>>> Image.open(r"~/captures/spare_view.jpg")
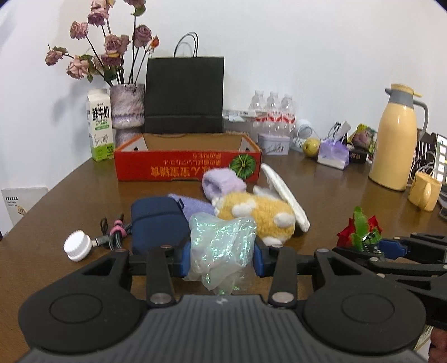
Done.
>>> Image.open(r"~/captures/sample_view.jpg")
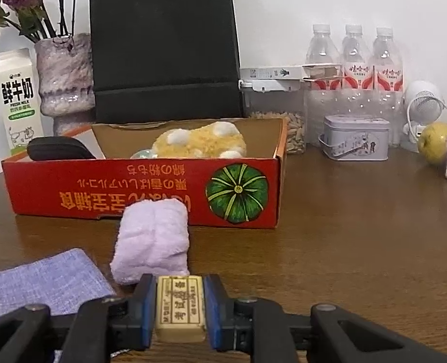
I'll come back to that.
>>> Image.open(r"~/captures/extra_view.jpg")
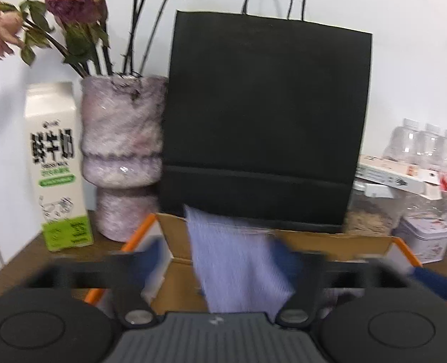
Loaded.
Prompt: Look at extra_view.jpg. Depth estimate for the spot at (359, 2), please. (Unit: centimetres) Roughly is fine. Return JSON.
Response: {"answer_cm": 33}

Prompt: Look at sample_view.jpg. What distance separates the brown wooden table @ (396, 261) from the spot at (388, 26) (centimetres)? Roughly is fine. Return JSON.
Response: {"answer_cm": 51}

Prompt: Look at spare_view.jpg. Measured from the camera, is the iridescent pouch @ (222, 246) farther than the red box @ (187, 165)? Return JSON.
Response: {"answer": false}

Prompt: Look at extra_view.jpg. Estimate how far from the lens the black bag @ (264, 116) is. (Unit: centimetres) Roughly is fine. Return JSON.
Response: {"answer_cm": 30}

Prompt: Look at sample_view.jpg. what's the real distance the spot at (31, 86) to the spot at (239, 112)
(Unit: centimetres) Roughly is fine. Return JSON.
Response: {"answer_cm": 38}

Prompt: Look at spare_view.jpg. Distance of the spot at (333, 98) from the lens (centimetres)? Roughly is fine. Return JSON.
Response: {"answer_cm": 78}

